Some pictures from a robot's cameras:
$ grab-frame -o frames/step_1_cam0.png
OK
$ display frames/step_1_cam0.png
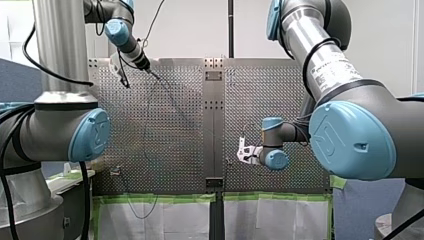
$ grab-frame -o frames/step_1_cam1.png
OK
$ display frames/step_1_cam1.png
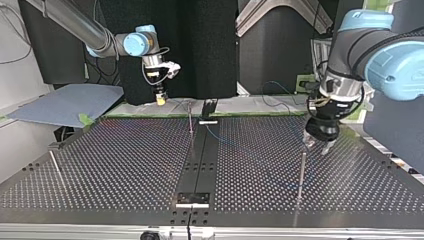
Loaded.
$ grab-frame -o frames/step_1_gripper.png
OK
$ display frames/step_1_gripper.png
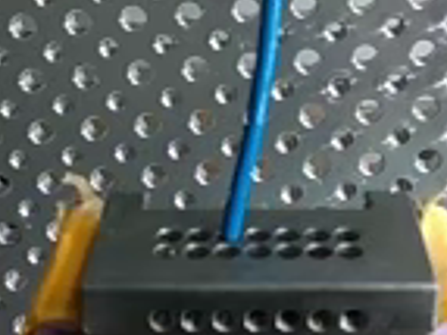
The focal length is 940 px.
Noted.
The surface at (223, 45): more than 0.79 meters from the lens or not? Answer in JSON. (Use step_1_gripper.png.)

{"value": false}

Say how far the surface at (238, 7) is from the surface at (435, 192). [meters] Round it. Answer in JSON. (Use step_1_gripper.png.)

{"value_m": 0.10}

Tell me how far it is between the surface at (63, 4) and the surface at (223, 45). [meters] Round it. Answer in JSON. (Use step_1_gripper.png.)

{"value_m": 0.06}

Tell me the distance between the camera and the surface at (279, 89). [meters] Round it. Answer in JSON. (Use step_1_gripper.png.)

{"value_m": 0.33}

